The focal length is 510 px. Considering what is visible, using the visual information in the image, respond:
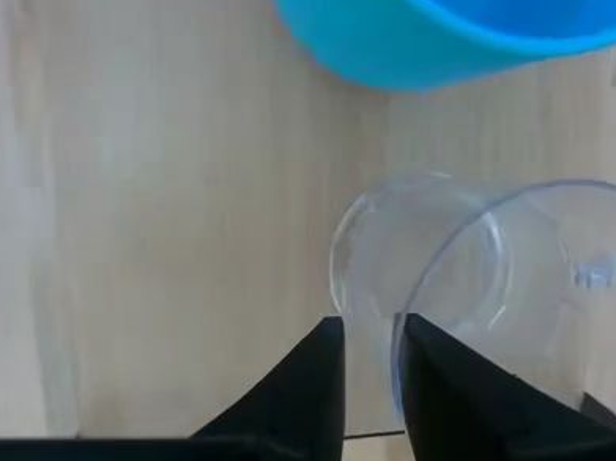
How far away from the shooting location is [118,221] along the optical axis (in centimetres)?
16.4

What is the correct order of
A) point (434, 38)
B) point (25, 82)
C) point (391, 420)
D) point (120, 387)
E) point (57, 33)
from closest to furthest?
point (434, 38), point (57, 33), point (120, 387), point (391, 420), point (25, 82)

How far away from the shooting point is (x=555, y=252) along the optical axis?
19.7 centimetres

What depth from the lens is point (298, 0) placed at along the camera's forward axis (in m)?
0.132

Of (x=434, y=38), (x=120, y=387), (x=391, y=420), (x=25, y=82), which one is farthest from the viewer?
(x=25, y=82)

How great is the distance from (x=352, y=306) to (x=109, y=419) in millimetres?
93

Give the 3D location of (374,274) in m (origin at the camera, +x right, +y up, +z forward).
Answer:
(0.024, -0.016, 0.183)

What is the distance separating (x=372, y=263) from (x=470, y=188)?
0.148ft

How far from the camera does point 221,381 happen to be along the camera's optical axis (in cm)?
18.0

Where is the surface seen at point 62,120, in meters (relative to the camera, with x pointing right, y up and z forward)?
(-0.075, 0.033, 0.157)

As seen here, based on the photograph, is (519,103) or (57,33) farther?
(519,103)

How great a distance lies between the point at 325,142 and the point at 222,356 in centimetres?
8.2

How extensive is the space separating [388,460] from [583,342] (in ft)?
0.315

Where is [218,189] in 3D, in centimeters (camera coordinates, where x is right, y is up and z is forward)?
(-2.9, 1.3, 16.8)

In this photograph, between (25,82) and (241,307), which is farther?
(25,82)

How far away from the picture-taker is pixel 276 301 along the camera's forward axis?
0.586ft

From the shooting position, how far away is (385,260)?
183 mm

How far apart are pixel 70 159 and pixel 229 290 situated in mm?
65

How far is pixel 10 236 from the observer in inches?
11.92

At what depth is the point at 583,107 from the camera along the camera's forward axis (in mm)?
188

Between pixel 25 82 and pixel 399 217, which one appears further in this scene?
pixel 25 82

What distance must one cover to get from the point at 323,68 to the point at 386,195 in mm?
48

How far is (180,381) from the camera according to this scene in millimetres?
177
